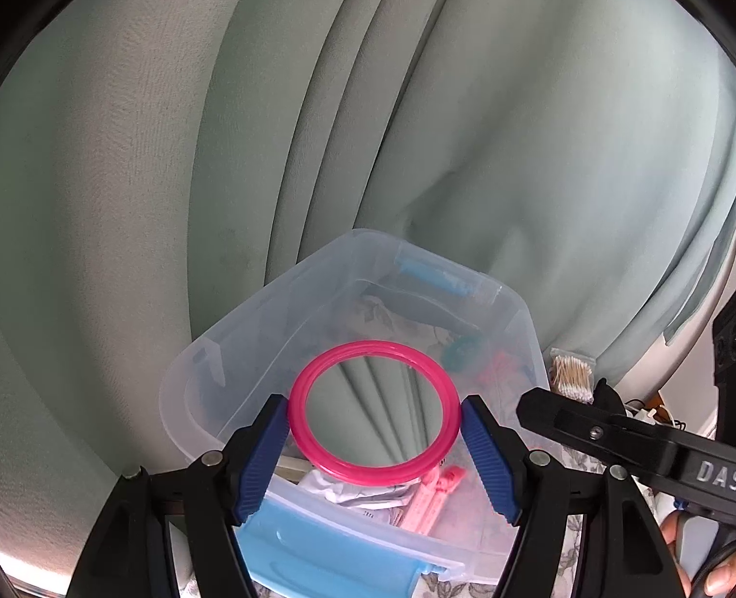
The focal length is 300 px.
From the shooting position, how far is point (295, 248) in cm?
32.2

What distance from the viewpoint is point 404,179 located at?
0.369 metres

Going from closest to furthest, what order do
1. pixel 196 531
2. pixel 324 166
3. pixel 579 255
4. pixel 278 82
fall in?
1. pixel 196 531
2. pixel 278 82
3. pixel 324 166
4. pixel 579 255

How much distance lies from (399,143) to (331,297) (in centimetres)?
21.4

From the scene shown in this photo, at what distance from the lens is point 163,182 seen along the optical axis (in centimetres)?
15.0

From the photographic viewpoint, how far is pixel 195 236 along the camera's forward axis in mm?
192

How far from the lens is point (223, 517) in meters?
0.049

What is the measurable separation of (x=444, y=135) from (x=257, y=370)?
341 mm

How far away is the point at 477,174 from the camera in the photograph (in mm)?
345

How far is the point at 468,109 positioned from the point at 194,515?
42.0 cm

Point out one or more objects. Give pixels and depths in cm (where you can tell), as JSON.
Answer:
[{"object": "grey-green curtain", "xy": [422, 135], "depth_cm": 33.0}, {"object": "clear plastic bin", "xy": [513, 322]}]

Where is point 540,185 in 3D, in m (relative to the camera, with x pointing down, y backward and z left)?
(-0.150, -0.316, -0.220)

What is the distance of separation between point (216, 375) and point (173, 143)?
0.483ft

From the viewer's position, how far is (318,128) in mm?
248

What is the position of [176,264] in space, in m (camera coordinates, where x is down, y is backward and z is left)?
(-0.029, -0.190, 0.145)

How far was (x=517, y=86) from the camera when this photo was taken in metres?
0.262

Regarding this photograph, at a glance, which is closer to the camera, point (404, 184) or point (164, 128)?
point (164, 128)

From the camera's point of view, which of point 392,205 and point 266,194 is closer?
point 266,194
